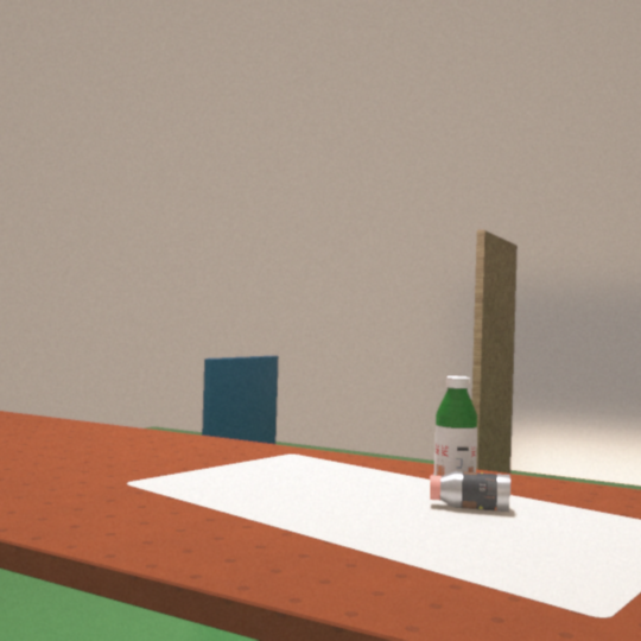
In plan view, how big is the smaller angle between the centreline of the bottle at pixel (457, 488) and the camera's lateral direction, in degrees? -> 12
